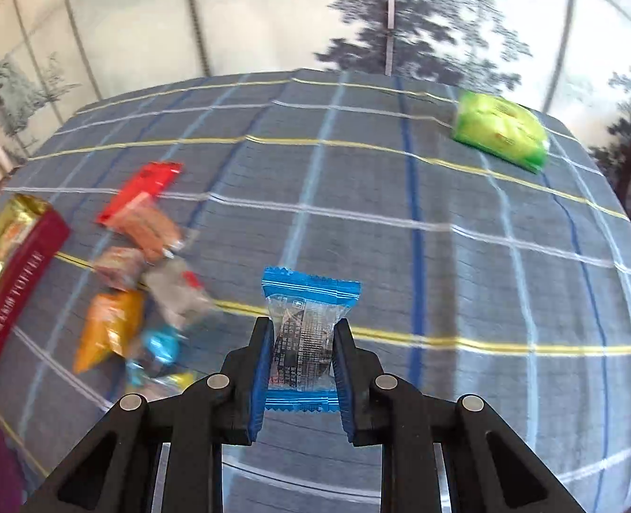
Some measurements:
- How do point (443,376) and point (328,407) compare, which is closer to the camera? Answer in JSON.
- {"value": "point (328,407)"}
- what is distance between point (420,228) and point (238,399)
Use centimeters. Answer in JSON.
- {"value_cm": 21.9}
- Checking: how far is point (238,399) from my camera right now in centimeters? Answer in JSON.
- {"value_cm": 7.3}
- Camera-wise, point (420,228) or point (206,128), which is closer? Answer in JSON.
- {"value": "point (420,228)"}
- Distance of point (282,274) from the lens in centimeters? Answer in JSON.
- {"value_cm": 12.0}
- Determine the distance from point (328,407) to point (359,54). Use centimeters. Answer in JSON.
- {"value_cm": 72.0}
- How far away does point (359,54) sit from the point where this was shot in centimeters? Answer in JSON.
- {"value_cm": 56.7}
